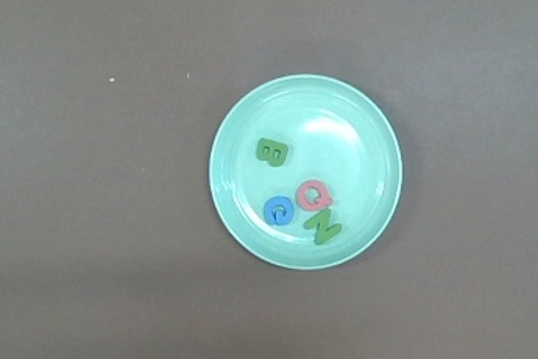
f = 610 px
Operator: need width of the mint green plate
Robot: 7.8 in.
